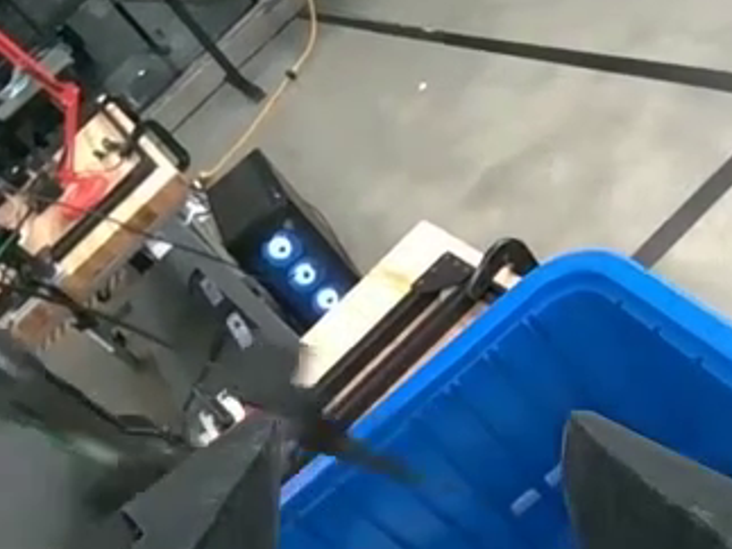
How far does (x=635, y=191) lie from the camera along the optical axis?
79.82 inches

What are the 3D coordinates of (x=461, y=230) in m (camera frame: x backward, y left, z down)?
(-2.378, -0.305, -0.140)

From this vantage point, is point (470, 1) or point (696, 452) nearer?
point (696, 452)

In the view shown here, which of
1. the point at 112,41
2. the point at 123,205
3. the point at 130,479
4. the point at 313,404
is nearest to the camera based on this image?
the point at 130,479

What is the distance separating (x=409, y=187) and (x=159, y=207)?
124.9 centimetres

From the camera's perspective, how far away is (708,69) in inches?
86.83

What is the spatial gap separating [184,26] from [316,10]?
857 millimetres

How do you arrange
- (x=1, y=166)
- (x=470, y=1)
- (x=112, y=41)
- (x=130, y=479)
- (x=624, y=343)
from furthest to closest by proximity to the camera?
(x=112, y=41), (x=470, y=1), (x=1, y=166), (x=624, y=343), (x=130, y=479)

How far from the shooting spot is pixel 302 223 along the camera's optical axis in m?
2.17

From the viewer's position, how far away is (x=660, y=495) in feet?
0.25

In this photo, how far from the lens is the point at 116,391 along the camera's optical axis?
2.54m

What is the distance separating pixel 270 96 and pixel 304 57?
0.36 meters

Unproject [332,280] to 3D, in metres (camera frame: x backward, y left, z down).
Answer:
(-2.230, 0.102, 0.019)

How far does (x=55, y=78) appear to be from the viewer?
1785 mm

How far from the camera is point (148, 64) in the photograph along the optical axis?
15.933 feet

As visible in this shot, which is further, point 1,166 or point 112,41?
point 112,41

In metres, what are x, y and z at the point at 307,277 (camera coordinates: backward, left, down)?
(-2.196, 0.174, 0.012)

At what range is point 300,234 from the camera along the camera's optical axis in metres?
2.17

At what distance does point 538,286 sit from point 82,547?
1.377ft

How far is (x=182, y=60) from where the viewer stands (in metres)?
4.92

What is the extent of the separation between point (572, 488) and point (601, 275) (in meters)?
0.35

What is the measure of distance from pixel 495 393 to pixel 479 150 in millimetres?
2247

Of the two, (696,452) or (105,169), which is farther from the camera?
(105,169)
